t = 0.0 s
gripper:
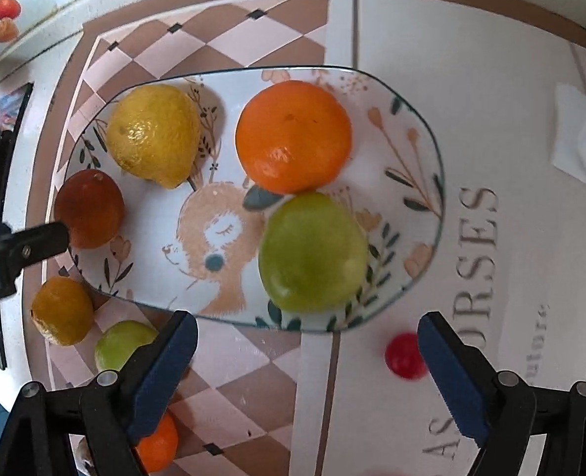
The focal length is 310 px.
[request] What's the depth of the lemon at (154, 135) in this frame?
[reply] Seen from the camera, the lemon at (154, 135) lies at a depth of 151 millimeters.
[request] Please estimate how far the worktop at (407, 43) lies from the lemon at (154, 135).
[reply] A string stretched from the worktop at (407, 43) to the lemon at (154, 135) would measure 191 millimeters.
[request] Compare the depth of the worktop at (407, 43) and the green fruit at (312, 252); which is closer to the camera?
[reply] Looking at the worktop at (407, 43) and the green fruit at (312, 252), the camera sits closer to the green fruit.
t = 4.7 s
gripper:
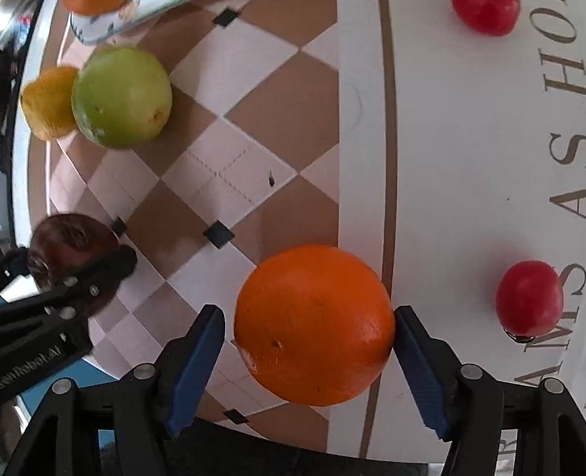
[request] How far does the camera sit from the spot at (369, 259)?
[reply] The camera depth at the spot at (369, 259) is 130 millimeters.
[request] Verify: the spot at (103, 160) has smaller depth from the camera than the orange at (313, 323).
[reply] nope
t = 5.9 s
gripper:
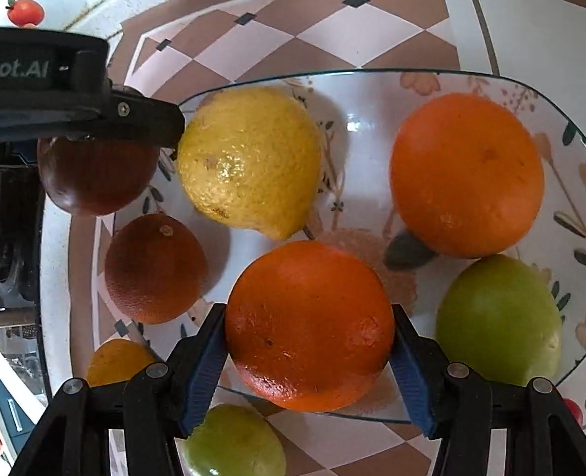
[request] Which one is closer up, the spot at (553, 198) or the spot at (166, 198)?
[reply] Comparing the spot at (553, 198) and the spot at (166, 198), the smaller distance from the camera belongs to the spot at (553, 198).
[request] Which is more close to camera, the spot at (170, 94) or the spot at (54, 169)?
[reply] Looking at the spot at (170, 94) and the spot at (54, 169), the camera sits closer to the spot at (54, 169).
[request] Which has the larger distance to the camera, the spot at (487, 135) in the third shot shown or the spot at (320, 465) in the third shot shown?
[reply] Comparing the spot at (320, 465) in the third shot shown and the spot at (487, 135) in the third shot shown, the more distant object is the spot at (320, 465) in the third shot shown.
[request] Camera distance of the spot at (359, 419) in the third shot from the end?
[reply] The z-distance from the camera to the spot at (359, 419) in the third shot from the end is 180 millimeters.
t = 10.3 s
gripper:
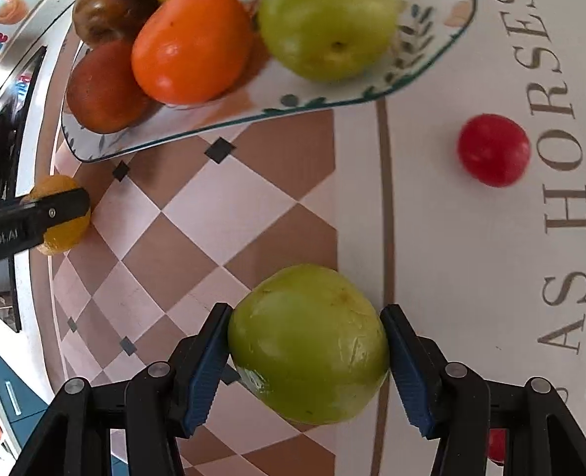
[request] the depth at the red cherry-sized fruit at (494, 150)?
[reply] Measured from the camera, the red cherry-sized fruit at (494, 150) is 91 millimeters away.
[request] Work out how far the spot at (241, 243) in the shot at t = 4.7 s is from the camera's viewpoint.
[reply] The distance from the camera to the spot at (241, 243) in the shot at t = 4.7 s comes out to 150 millimeters.
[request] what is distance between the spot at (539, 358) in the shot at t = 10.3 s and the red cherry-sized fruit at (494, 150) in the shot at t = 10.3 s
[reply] Measured point to point, the spot at (539, 358) in the shot at t = 10.3 s and the red cherry-sized fruit at (494, 150) in the shot at t = 10.3 s are 99 millimeters apart.
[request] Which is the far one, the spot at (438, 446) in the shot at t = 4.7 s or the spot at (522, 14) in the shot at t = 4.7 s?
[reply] Of the two, the spot at (438, 446) in the shot at t = 4.7 s and the spot at (522, 14) in the shot at t = 4.7 s, the farther is the spot at (438, 446) in the shot at t = 4.7 s.
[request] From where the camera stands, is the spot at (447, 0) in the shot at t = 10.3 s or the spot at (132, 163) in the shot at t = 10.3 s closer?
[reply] In the comparison between the spot at (447, 0) in the shot at t = 10.3 s and the spot at (132, 163) in the shot at t = 10.3 s, the closer to the camera is the spot at (447, 0) in the shot at t = 10.3 s.
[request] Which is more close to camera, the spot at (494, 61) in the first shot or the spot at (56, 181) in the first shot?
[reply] Between the spot at (56, 181) in the first shot and the spot at (494, 61) in the first shot, the nearer to the camera turns out to be the spot at (494, 61) in the first shot.
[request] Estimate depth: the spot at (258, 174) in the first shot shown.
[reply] The distance from the camera to the spot at (258, 174) in the first shot shown is 155 millimeters.
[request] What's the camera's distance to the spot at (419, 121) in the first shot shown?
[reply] From where the picture was taken, the spot at (419, 121) in the first shot shown is about 155 millimeters away.
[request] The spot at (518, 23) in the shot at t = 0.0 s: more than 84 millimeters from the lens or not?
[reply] yep
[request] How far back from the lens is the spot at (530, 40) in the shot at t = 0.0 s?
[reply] The spot at (530, 40) in the shot at t = 0.0 s lies at roughly 168 millimeters from the camera.
